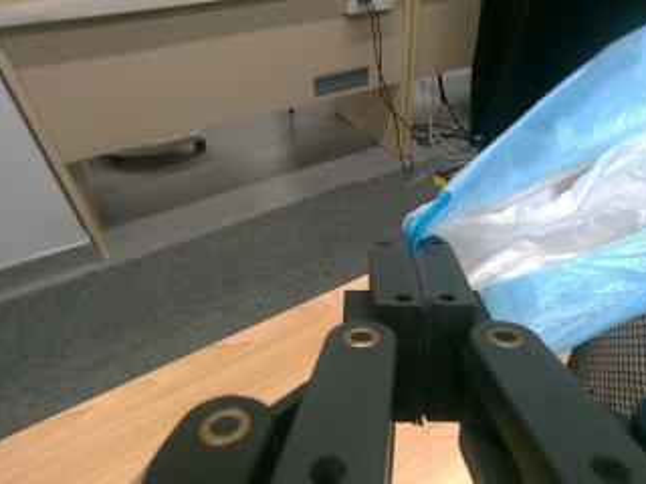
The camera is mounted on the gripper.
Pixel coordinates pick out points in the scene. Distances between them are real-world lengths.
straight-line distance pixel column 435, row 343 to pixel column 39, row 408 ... 1232 millimeters
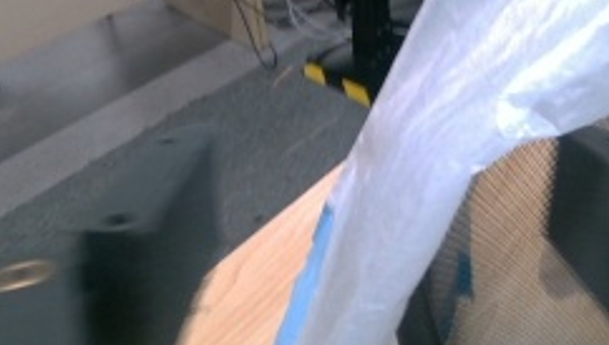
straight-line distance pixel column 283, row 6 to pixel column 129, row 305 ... 1994 millimeters
